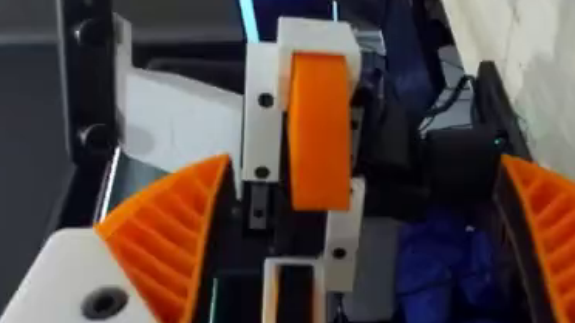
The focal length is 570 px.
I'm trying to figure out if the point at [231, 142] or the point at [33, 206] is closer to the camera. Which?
the point at [231, 142]
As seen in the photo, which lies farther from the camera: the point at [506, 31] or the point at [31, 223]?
the point at [31, 223]
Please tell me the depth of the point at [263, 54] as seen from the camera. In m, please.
0.27 metres
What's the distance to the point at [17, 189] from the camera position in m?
3.12 metres
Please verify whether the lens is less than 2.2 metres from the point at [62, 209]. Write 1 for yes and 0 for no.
0
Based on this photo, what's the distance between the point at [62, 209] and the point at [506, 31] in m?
2.94 metres
